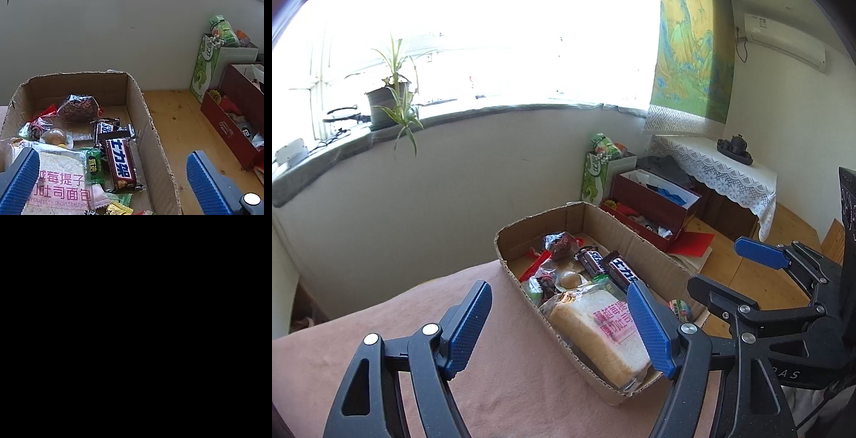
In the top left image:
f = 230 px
the bagged bread loaf located at [55, 191] vs the green bag located at [224, 32], which is further away
Answer: I'd go with the green bag.
Camera-to-red box located at [258, 110] range, in cm?
Answer: 60.9 cm or so.
Which sits further from the lens, point [53, 142] or point [254, 9]?
Answer: It's point [254, 9].
Please compute the straight-line distance between point [254, 9] and the green bag located at [224, 32]. In cm, please.
Answer: approx 22.3 cm
Tell me the distance from the camera to point [114, 77]. In cm, please.
Answer: Its depth is about 34.8 cm.
which is nearer, point [137, 69] or point [138, 93]
Answer: Going with point [138, 93].
